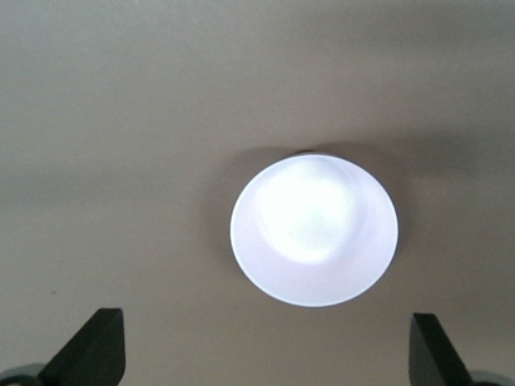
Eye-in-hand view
**Question:** Jaw opening for the pink bowl? Use a full sentence.
**Answer:** A grasp on the pink bowl requires a jaw opening of about 0.120m.

